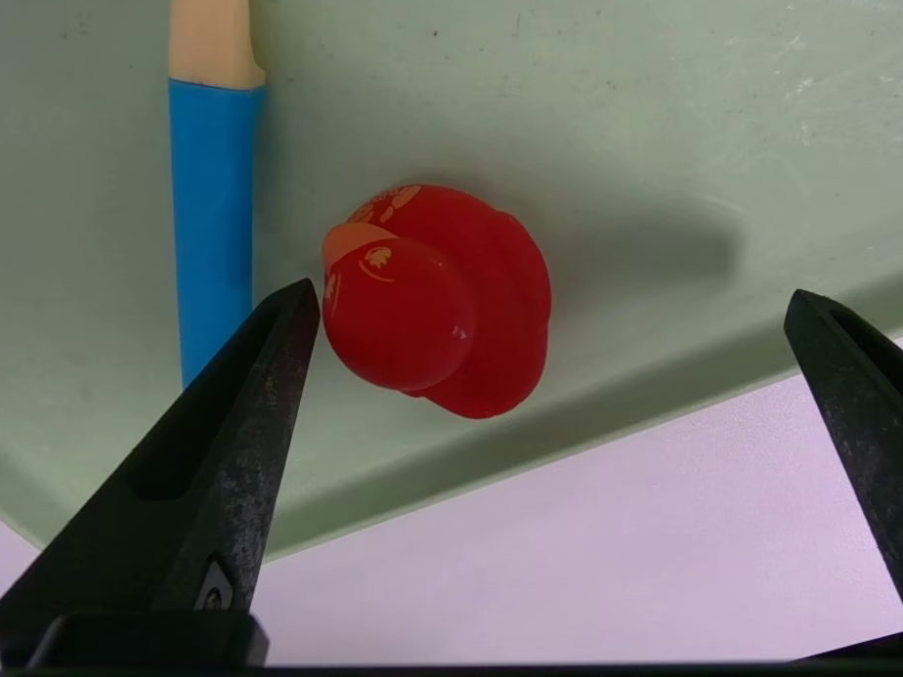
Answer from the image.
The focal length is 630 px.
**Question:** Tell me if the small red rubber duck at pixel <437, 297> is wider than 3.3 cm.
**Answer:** Yes

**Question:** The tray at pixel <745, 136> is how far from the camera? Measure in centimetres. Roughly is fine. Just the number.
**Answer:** 13

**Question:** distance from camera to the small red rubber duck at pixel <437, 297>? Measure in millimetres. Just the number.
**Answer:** 104

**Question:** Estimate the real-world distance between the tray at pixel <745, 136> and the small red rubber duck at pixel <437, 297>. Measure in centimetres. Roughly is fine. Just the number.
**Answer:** 7

